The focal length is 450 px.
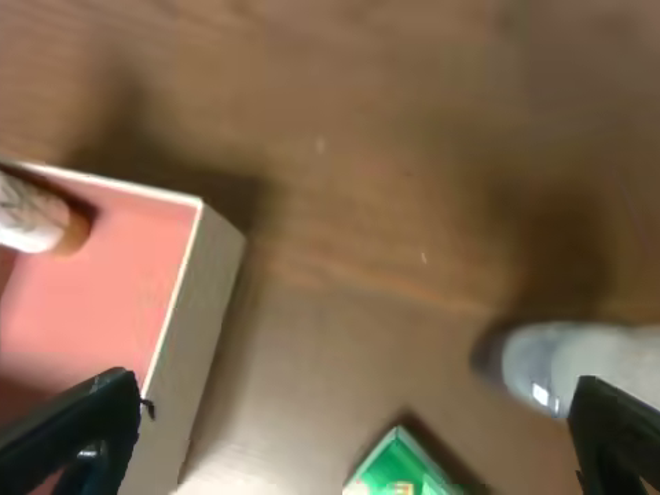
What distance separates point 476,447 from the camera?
0.997ft

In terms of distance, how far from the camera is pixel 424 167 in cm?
35.3

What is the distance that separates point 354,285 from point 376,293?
18 millimetres

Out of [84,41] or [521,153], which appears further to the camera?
[84,41]

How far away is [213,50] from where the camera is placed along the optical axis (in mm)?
401

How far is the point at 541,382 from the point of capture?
21.4cm

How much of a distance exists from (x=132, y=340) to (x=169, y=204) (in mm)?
126

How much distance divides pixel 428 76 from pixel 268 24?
15.1 centimetres

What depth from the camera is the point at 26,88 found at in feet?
1.361

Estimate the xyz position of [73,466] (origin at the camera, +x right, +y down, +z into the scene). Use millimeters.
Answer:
(-45, 39, 80)

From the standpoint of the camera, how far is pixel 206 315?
0.308m

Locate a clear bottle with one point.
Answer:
(608,378)

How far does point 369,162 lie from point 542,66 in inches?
6.53

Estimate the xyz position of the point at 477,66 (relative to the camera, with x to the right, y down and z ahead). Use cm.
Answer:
(12.4, -15.2, 36.7)

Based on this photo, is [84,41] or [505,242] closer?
[505,242]

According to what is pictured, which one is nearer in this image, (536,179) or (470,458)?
(470,458)

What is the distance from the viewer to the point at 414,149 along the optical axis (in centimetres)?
35.7

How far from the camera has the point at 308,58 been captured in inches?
15.25
